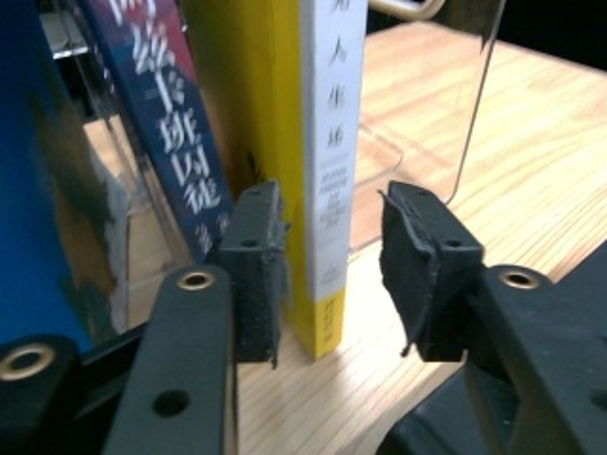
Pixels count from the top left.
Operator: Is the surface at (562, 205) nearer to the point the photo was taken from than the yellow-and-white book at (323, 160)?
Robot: nope
